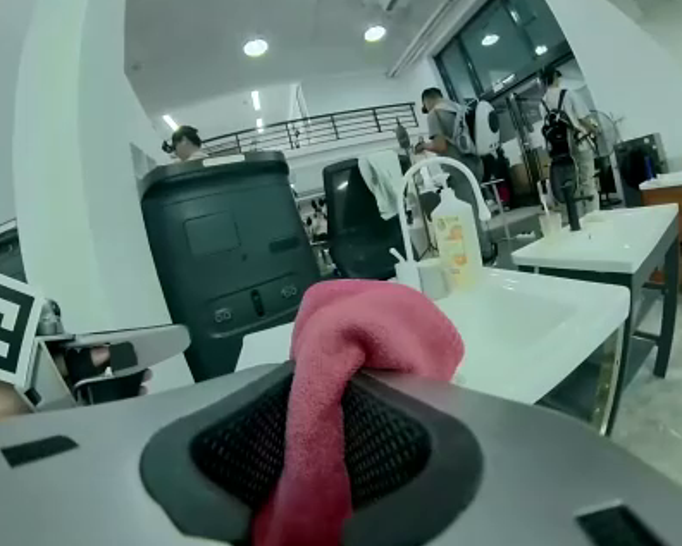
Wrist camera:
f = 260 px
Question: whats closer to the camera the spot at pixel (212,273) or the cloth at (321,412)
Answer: the cloth at (321,412)

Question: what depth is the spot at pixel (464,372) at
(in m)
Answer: 0.371 metres

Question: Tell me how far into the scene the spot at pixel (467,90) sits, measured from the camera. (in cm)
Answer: 496.3 centimetres

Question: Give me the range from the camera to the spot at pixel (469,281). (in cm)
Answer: 64.8 centimetres

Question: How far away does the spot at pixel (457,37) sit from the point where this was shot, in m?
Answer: 4.322 metres

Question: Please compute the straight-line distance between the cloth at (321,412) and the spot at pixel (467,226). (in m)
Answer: 0.642 metres

